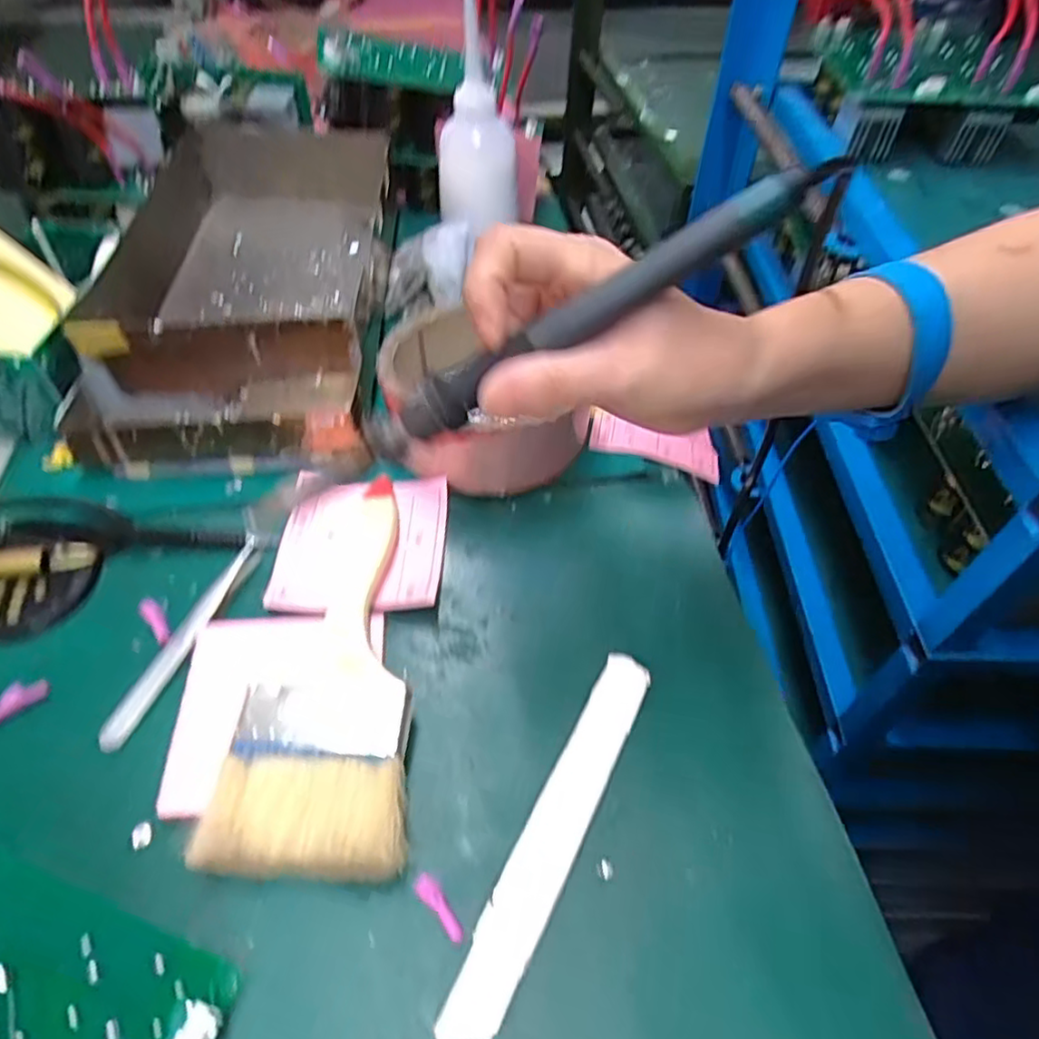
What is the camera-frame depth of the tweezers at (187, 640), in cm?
31.6
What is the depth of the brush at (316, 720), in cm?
30.3
